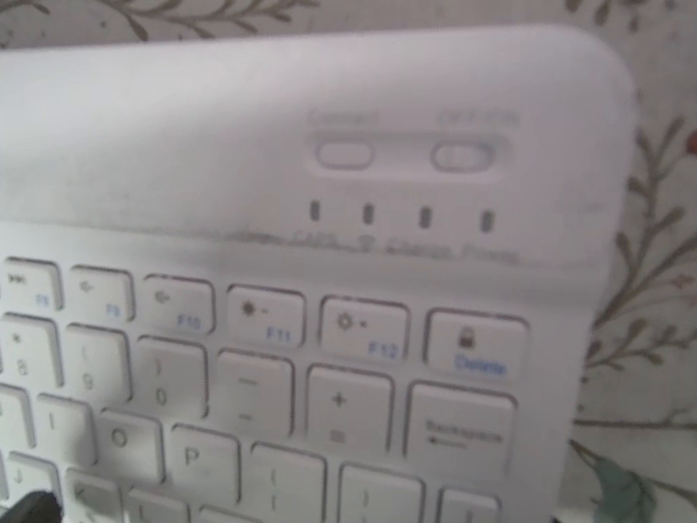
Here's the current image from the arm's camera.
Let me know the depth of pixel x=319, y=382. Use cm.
8.3 cm

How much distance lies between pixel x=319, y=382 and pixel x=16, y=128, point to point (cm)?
7.5 cm

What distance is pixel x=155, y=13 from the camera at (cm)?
9.6 cm

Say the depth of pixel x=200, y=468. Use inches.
3.6 in

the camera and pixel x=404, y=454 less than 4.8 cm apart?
No

